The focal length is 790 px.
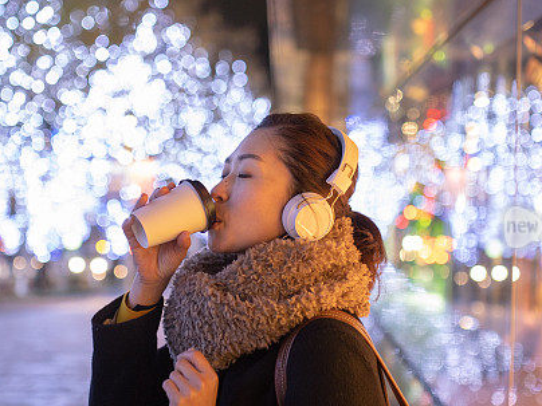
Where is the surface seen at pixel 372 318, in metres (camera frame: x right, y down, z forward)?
(1.64, 1.87, 12.73)

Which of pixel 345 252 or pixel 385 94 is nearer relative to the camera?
pixel 345 252

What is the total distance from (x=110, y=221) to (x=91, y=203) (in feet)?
4.73

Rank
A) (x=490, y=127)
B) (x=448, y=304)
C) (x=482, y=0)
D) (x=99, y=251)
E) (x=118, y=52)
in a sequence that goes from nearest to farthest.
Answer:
(x=482, y=0) → (x=490, y=127) → (x=448, y=304) → (x=118, y=52) → (x=99, y=251)

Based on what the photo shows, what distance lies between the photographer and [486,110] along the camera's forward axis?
725 cm

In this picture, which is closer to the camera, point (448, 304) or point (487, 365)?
point (487, 365)

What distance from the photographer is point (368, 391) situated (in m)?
1.47

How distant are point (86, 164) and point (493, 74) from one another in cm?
1818

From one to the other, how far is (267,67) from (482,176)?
2536cm

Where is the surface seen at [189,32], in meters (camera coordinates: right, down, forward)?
(-2.63, -5.51, 25.69)

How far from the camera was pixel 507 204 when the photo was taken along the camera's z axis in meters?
5.76

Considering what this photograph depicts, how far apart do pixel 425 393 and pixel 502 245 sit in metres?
1.57

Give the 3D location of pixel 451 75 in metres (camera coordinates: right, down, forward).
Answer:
(1.78, -1.25, 7.83)

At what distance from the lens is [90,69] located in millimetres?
20782

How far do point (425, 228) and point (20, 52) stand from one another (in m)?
10.0

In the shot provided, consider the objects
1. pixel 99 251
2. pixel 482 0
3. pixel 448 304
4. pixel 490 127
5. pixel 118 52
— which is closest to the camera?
pixel 482 0

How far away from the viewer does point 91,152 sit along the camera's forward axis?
23185mm

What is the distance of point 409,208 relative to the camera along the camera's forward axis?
10.3 meters

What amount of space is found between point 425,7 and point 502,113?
4.11ft

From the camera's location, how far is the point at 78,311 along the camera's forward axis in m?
15.9

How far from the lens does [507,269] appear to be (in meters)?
6.74

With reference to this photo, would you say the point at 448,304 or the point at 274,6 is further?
the point at 448,304

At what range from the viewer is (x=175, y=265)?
6.09 ft
